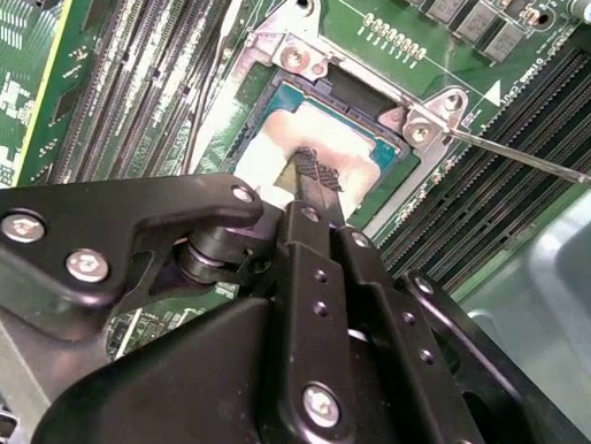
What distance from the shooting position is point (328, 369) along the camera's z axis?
0.07 meters

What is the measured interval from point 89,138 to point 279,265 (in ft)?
0.30

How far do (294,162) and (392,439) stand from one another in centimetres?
9.3

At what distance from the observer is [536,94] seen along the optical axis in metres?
0.14

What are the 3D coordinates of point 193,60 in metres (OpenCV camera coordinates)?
(-0.031, -0.050, 0.138)

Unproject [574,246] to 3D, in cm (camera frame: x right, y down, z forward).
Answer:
(9.9, 0.9, 16.7)

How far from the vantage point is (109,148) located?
0.15 m

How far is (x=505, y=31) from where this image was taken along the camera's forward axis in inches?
5.10

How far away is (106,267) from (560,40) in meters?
0.14

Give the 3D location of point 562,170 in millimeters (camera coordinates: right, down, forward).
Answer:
(61, -12, 108)

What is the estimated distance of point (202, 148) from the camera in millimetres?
154

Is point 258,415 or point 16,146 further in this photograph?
point 16,146

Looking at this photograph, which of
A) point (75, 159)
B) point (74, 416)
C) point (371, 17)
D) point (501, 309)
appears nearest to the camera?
point (74, 416)

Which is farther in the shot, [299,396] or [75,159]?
[75,159]

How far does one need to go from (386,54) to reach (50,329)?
0.12 meters

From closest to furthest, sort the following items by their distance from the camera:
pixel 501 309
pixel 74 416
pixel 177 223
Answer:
1. pixel 74 416
2. pixel 177 223
3. pixel 501 309

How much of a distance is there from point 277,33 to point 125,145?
63mm

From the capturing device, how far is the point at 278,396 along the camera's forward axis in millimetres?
61

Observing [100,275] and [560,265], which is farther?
[560,265]

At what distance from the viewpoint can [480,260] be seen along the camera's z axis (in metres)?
0.18

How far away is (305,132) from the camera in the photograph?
5.73 inches

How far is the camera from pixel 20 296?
63 mm

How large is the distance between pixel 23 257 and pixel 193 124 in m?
0.08
